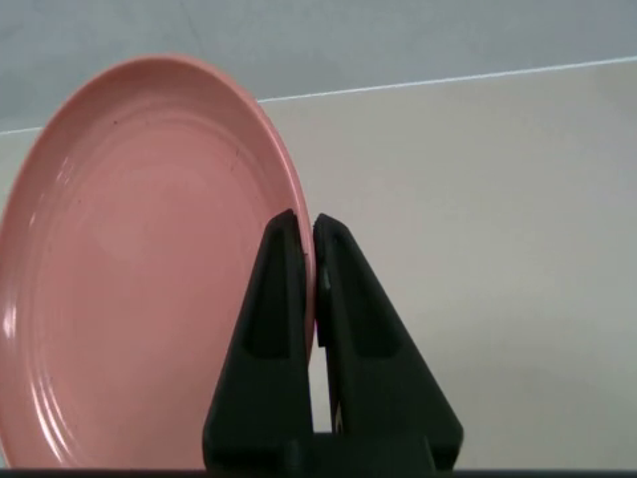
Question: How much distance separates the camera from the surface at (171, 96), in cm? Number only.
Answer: 15.3

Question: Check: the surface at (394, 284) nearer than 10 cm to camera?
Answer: no

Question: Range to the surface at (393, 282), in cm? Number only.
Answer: 34.7

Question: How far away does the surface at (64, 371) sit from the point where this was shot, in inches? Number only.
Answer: 6.7

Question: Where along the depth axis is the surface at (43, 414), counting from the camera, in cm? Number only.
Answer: 16.8

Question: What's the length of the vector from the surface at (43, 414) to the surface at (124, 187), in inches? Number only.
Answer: 3.9

